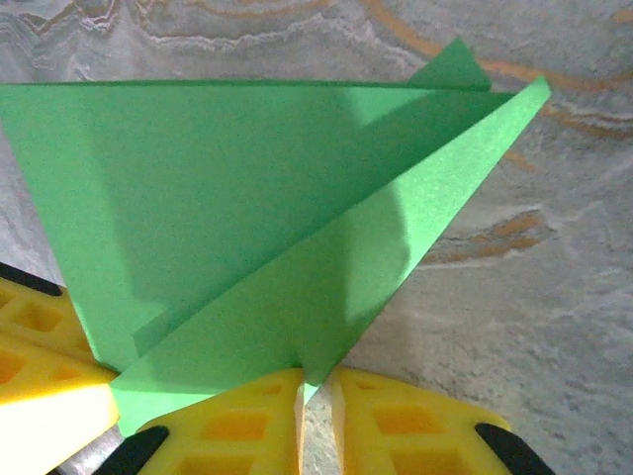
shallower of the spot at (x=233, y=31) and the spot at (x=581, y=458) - The spot at (x=581, y=458)
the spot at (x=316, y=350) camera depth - 8 centimetres
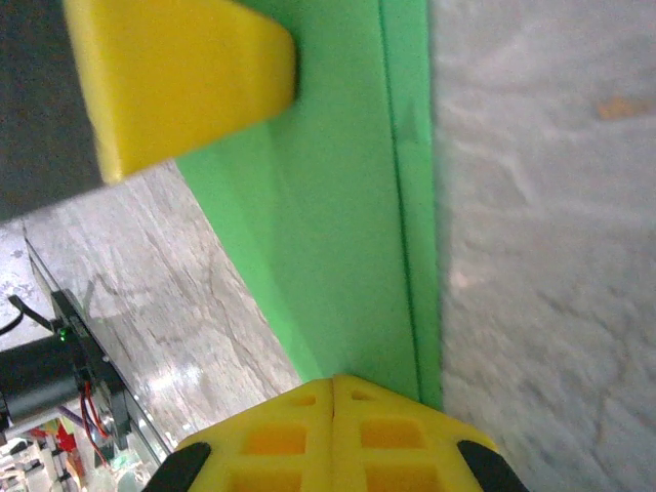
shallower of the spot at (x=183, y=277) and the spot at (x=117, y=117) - The spot at (x=117, y=117)
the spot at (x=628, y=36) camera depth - 4 centimetres
